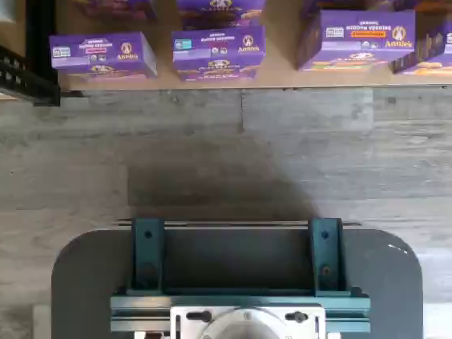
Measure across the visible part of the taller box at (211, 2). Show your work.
True span ≈ 13.6 cm
Endpoints: (177, 3), (265, 1)
Span in the image = √((265 − 177)² + (3 − 1)²) = 88 px
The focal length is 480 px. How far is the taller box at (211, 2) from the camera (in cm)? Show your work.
Depth = focal length × true span ÷ span in the image = 480 × 13.6 ÷ 88 = 74.2 cm
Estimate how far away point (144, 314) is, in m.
0.61
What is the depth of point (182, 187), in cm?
99.6
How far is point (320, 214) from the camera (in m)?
0.98
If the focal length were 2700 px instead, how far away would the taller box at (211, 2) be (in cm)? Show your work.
Depth = focal length × true span ÷ span in the image = 2700 × 13.6 ÷ 88 = 417.3 cm
